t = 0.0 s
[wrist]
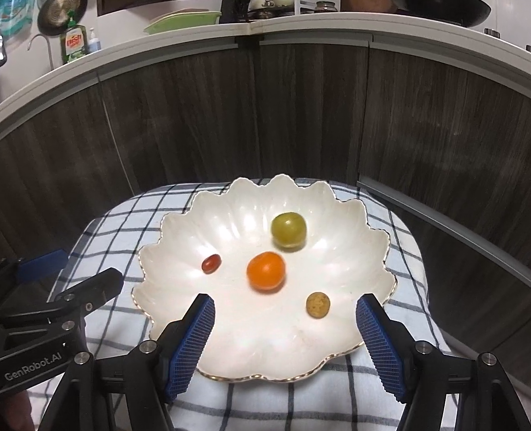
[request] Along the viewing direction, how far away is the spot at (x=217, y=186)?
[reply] ~19.1 inches
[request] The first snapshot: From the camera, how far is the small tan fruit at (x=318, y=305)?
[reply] ~9.4 inches
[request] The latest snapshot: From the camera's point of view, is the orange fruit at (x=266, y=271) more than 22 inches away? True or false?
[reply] false
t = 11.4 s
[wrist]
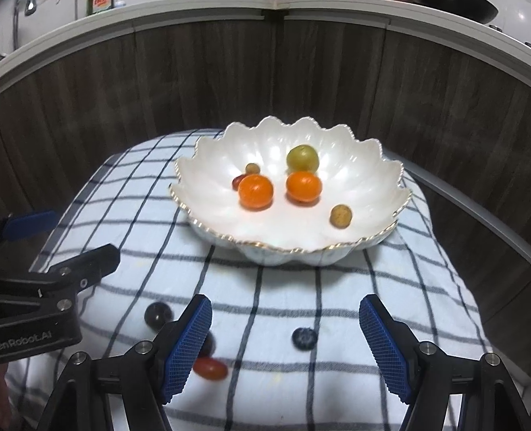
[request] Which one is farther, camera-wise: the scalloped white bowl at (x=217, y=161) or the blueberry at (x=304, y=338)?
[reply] the scalloped white bowl
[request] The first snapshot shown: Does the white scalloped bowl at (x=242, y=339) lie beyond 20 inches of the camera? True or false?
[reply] false
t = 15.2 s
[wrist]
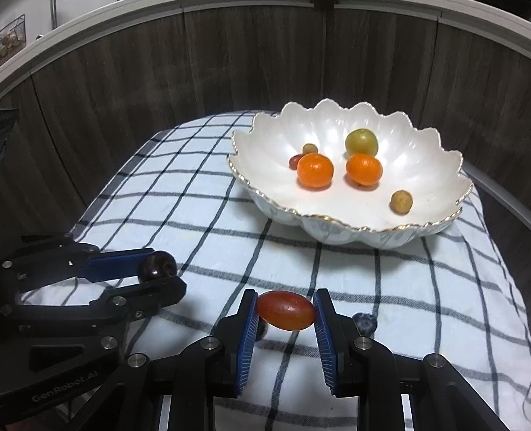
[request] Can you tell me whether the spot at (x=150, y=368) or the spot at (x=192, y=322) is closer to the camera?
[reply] the spot at (x=150, y=368)
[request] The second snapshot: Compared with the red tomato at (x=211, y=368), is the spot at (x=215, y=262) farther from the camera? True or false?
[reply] true
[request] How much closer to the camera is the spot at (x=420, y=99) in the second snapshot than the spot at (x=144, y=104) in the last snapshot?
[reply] 3.7 inches
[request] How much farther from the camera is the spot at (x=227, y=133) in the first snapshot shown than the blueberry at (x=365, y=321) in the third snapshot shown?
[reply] 22.4 inches
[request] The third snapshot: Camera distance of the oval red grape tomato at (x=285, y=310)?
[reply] ~4.2 inches
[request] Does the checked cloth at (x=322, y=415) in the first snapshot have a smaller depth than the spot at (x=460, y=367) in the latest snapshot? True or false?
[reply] false
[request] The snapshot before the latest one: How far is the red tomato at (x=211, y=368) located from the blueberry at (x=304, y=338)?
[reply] ~3.1 inches
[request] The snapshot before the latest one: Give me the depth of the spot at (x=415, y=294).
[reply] ~8.4 inches
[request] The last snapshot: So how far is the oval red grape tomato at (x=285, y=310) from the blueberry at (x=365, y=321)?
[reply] ~3.8 inches
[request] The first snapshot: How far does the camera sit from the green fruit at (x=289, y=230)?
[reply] ~12.2 inches
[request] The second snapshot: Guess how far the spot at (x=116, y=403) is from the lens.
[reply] ~5.4 inches
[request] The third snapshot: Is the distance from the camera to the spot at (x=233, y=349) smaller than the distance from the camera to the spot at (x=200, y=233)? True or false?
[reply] true
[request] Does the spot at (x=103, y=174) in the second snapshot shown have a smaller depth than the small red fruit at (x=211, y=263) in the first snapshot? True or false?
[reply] false
